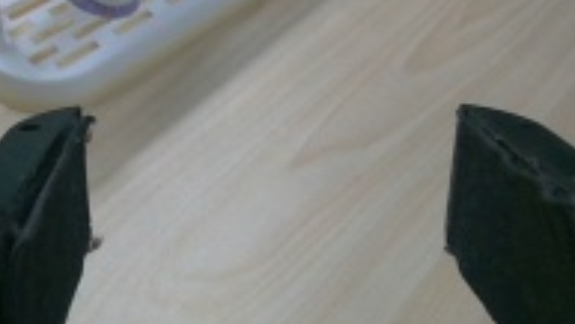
closest between the small white rack located at x=129, y=46 and point x=561, y=221: Point x=561, y=221.
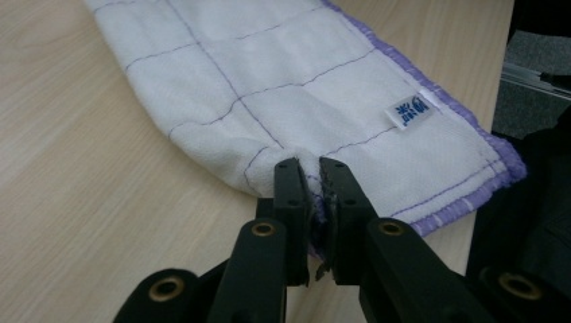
closest between the cloth located at x=290, y=86 and point x=546, y=66: The cloth located at x=290, y=86.
